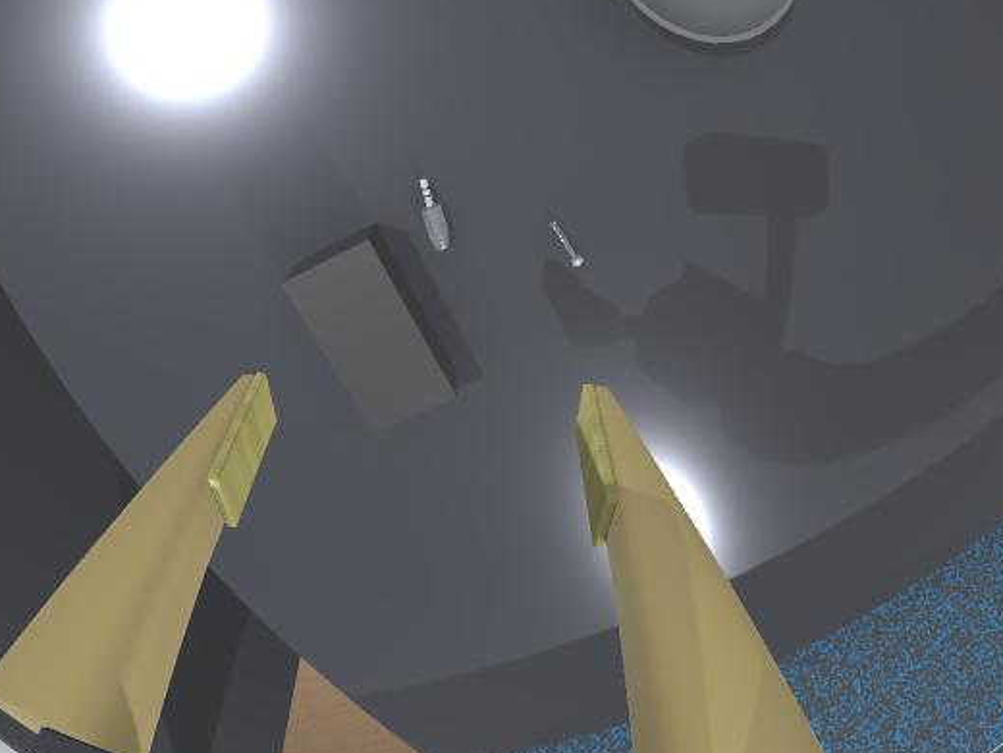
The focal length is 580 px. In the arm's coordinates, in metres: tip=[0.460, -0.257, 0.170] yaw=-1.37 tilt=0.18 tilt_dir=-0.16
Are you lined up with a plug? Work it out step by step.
Plug: at (434, 219)
Going straight down, the gripper lands at: (432, 214)
Error right in the image ≈ 0.002 m
Error up in the image ≈ -0.002 m
Image right, in the arm's axes = (cos(yaw), sin(yaw)) = (cos(-1.37), sin(-1.37)) = (0.199, -0.980)
Image up, in the arm's axes = (-sin(yaw), cos(yaw)) = (0.980, 0.199)
Move = error right · image right + error up · image up = 0.002 · (0.199, -0.980) + (-0.002) · (0.980, 0.199) = (-0.002, -0.002) m
Goal = tip + move = (0.460, -0.257) + (-0.002, -0.002) = (0.458, -0.259) m
Length of the move = √((-0.002)² + (-0.002)²) = 0.003 m
Lined up (within 0.02 m)? 0.003 < 0.02, so yes
